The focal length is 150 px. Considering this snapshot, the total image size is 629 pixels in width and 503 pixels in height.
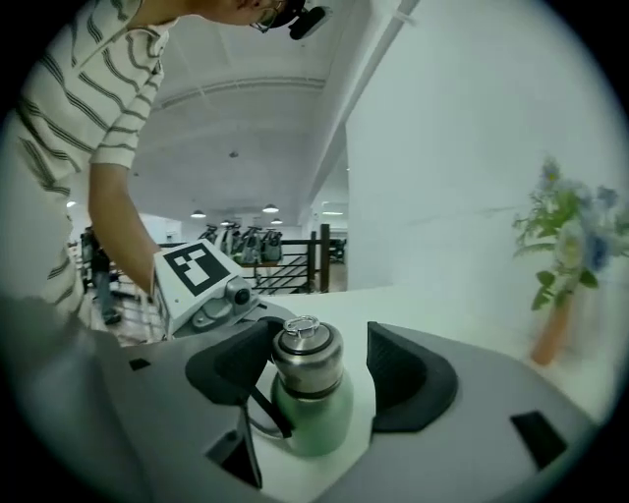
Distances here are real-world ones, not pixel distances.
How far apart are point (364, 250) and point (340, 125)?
131.0 cm

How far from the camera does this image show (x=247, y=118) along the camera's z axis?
2287 millimetres

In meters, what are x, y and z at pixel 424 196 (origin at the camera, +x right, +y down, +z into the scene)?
(0.421, -0.206, 0.480)

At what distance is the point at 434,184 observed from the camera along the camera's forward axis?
1.387 ft

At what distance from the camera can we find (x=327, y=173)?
244.8cm

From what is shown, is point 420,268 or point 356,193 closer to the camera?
point 420,268

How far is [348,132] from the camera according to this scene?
46.35 inches

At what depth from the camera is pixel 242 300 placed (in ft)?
0.43

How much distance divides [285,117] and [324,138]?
1.60 meters

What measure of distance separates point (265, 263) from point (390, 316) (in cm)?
168.9

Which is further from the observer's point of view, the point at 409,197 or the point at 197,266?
the point at 409,197

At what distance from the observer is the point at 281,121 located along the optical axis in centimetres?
259.3

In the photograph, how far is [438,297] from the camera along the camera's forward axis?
1.365 feet

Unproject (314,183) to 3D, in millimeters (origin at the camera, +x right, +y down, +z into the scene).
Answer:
(-2, -1385, 2903)

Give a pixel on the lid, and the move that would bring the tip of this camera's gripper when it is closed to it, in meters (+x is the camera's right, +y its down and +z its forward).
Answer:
[307, 356], offset (0.002, 0.007, -0.033)

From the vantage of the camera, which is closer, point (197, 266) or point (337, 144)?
point (197, 266)

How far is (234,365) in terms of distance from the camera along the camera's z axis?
5.3 centimetres

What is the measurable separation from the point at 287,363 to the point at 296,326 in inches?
0.92
